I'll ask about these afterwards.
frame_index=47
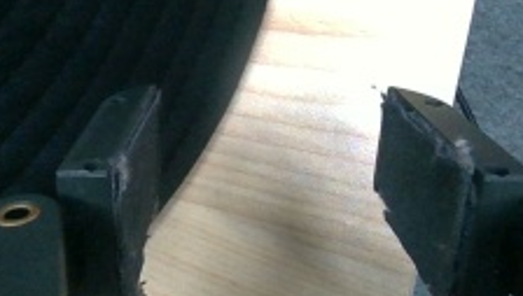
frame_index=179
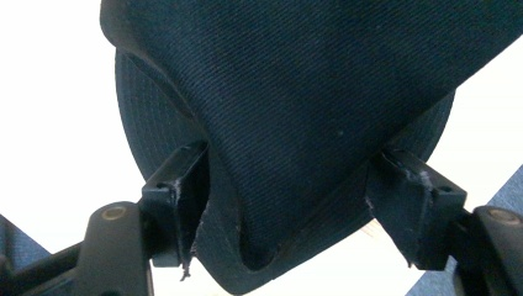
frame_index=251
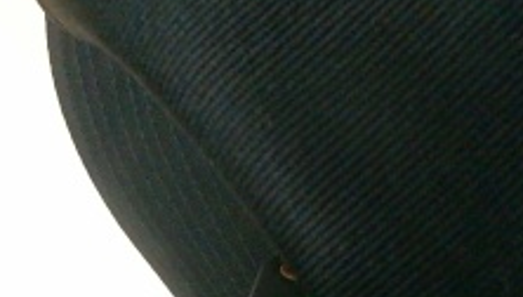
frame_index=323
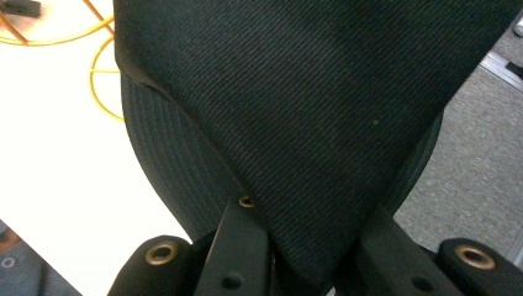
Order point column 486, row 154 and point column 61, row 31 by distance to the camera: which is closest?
point column 61, row 31
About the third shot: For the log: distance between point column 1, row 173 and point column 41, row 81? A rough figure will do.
5 cm
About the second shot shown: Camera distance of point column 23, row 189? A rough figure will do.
21 cm
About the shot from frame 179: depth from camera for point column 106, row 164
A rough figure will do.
21 cm
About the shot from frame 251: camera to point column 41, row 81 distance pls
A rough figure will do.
29 cm
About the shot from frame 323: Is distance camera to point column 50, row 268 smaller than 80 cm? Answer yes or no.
yes
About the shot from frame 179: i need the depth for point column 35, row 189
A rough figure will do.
21 cm
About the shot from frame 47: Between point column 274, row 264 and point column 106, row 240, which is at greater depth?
point column 274, row 264
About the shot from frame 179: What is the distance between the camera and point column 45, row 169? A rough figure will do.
21 cm
